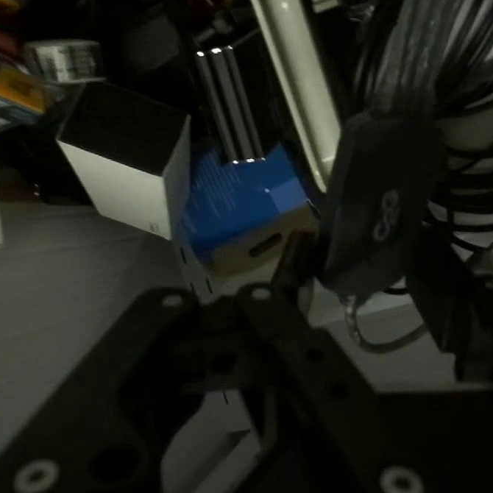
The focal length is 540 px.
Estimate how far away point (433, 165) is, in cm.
14.9
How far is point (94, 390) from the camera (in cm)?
8.8
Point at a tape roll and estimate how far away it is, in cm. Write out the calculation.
Location: (65, 61)
Endpoints: (63, 40), (65, 84)
Size in the image = √((65 - 63)² + (84 - 40)²) = 44 px
True size ≈ 2.3 cm
Depth = focal length · true size / size in the image = 540 · 2.3 / 44 = 28.2 cm
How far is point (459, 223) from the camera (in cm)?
38.6
